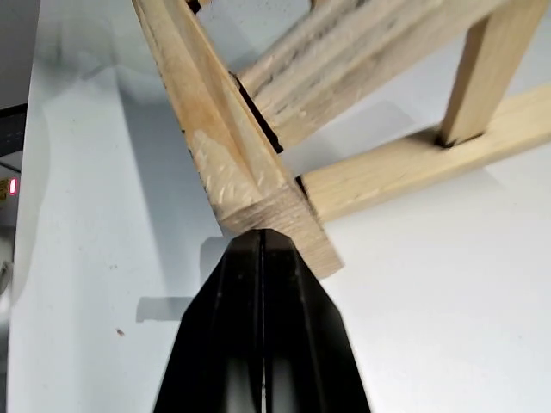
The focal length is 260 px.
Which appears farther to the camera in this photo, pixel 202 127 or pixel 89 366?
pixel 89 366

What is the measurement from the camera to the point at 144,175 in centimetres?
24.4

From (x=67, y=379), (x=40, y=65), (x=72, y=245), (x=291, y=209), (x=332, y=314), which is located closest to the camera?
(x=332, y=314)

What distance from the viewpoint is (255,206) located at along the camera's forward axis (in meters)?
0.090

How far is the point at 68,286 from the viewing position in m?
0.190

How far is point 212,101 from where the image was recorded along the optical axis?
0.107 m

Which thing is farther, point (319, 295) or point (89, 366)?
point (89, 366)

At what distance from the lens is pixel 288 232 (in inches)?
4.26

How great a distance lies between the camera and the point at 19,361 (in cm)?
16.5

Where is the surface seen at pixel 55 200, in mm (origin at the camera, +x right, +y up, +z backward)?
(-188, 19, -230)

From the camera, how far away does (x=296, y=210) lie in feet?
0.328

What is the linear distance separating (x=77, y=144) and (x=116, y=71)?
13.0 cm

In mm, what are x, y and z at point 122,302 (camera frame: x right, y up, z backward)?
(-103, -57, -184)

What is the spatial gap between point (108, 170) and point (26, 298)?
0.122 m

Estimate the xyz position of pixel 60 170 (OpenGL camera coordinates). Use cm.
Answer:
(-19.7, 4.8, -24.7)

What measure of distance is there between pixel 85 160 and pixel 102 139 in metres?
0.030

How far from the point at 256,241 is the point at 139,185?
19.2 cm

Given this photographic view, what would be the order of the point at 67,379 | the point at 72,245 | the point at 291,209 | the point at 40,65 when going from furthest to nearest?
1. the point at 40,65
2. the point at 72,245
3. the point at 67,379
4. the point at 291,209

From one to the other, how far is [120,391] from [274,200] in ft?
0.513

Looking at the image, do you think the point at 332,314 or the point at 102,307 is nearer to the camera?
the point at 332,314

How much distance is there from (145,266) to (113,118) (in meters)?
0.187

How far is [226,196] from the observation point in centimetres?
9.0

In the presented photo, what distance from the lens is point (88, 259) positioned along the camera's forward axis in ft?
0.658
